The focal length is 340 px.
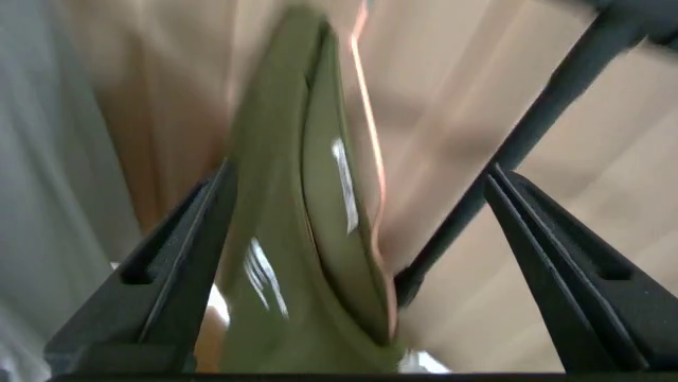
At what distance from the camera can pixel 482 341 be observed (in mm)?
871

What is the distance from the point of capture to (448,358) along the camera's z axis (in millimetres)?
952

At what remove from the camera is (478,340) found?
875 millimetres

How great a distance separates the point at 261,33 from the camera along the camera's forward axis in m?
0.548
